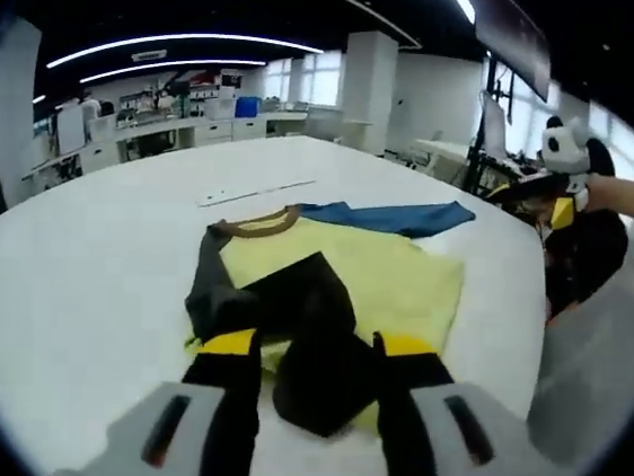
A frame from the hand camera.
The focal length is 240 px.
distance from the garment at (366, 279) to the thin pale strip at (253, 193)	12.4 inches
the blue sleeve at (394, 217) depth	17.6 inches
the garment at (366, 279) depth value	11.2 inches
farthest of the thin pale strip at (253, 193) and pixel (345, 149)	Pixel (345, 149)
